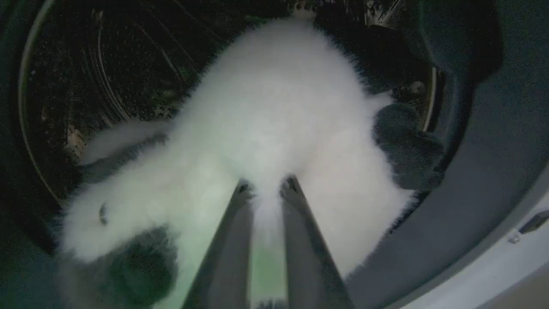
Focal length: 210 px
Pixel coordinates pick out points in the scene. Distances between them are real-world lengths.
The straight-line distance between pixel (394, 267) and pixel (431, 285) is 3.1 cm.
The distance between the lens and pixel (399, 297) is 18.9 cm.
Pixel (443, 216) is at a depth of 17.1 cm.
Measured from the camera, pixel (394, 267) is 20.0 cm away.
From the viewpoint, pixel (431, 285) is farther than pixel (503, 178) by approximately 4.8 cm.
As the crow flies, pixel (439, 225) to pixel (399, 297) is 7.8 cm.
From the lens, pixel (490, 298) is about 19.6 cm away.
